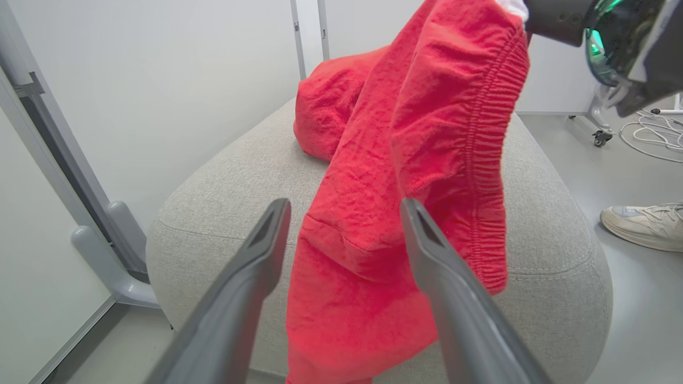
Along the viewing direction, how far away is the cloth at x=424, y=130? 0.136 metres
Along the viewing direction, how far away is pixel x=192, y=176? 0.441 metres
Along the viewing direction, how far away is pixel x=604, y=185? 0.842 metres
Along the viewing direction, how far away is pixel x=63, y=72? 0.482 metres
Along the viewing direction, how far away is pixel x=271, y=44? 1.130 metres
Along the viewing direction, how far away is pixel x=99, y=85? 0.543 metres
